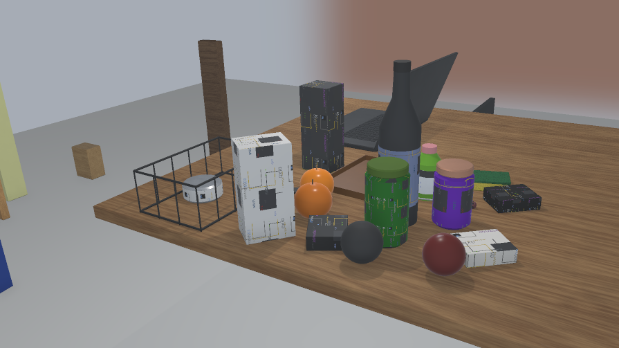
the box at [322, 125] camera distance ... 1203 mm.
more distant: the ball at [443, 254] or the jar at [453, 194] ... The jar.
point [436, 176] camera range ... 953 mm.
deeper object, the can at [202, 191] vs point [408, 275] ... The can at [202, 191].
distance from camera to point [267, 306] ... 2300 mm.
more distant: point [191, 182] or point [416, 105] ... Point [416, 105].
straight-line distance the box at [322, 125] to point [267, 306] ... 1311 mm.
